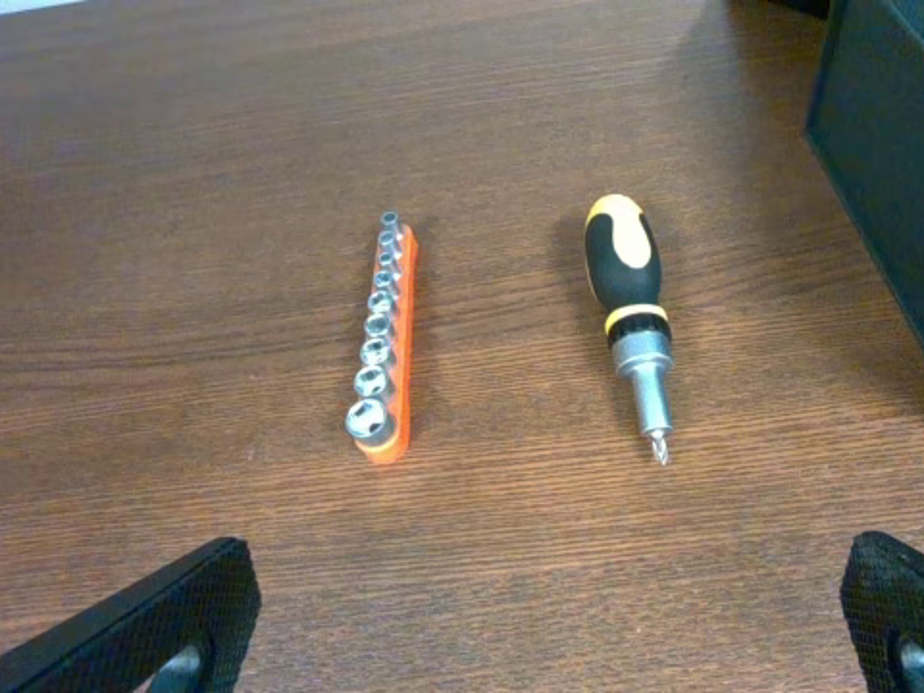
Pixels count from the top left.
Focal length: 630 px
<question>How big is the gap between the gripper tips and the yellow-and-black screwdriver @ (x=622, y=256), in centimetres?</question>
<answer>Approximately 17.0 centimetres</answer>
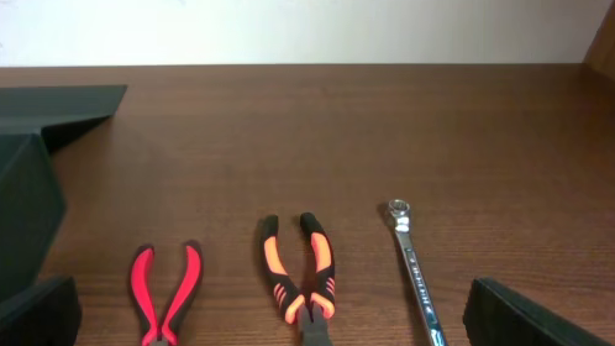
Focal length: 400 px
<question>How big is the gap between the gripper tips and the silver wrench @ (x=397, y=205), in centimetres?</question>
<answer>Approximately 27.7 centimetres</answer>
